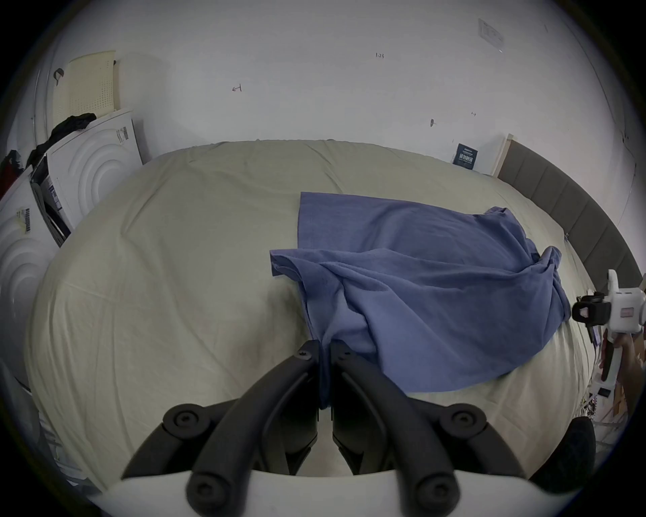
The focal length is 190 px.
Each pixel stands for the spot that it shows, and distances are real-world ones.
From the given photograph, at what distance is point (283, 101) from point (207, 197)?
701 millimetres

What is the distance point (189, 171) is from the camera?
439mm

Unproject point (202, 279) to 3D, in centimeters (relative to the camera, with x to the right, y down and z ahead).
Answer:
(-14.6, 2.5, 20.1)

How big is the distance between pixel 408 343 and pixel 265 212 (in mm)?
275

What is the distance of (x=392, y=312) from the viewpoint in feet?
0.554

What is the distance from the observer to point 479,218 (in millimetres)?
341

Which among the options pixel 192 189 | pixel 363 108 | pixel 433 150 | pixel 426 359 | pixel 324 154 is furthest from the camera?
pixel 433 150

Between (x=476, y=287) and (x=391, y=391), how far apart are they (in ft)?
0.742

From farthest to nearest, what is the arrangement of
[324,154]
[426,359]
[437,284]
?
1. [324,154]
2. [437,284]
3. [426,359]

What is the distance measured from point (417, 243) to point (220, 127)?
3.387 ft

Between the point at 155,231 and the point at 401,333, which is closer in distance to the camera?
the point at 401,333

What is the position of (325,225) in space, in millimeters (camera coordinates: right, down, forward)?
(4, -50, 281)

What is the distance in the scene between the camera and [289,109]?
70.9cm

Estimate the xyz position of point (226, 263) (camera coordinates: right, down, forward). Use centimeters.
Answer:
(-12.2, 0.5, 22.1)

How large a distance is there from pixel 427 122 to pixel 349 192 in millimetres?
860

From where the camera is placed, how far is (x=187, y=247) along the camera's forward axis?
23.4cm

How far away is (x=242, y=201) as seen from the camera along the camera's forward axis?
12.64 inches

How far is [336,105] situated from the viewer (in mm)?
709

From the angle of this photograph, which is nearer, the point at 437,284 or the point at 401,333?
the point at 401,333

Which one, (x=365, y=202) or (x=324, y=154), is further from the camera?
(x=324, y=154)

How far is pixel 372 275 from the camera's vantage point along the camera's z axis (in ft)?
0.637

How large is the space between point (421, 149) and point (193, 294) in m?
1.164

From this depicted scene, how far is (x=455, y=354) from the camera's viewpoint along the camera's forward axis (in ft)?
0.495
